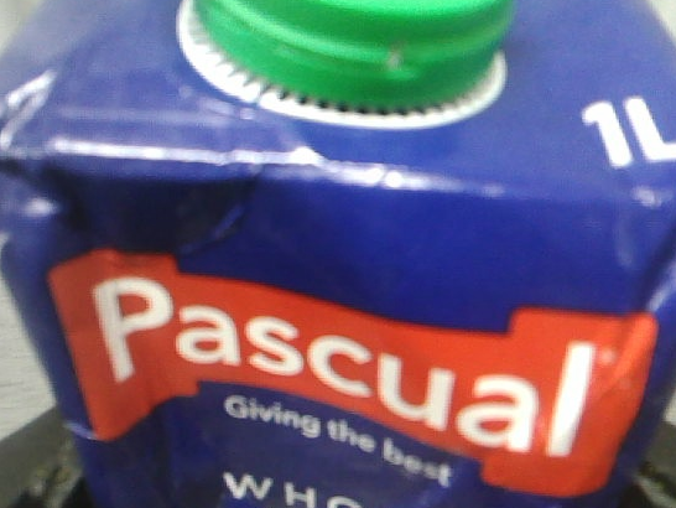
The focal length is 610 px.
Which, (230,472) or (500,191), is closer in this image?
(500,191)

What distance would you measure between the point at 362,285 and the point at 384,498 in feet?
0.095

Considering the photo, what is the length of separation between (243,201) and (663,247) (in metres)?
0.030

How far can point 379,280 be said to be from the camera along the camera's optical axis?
4.7 cm

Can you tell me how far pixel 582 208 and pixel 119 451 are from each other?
0.051m

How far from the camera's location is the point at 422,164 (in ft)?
0.142

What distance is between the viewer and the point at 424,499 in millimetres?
63

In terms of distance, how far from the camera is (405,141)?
0.045m

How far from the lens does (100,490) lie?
0.070m

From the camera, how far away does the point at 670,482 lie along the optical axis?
67 millimetres

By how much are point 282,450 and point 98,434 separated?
19mm

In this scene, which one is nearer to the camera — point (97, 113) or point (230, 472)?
point (97, 113)

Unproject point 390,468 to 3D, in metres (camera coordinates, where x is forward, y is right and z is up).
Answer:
(0.062, 0.005, -0.021)

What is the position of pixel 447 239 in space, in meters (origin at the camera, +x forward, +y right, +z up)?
(0.045, 0.008, 0.001)

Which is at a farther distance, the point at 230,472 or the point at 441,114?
the point at 230,472

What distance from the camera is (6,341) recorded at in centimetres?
34.0

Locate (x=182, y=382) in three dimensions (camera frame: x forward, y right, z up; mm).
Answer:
(59, -15, -12)

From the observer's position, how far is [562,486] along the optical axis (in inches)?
2.28

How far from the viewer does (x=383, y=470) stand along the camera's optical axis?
2.45 inches
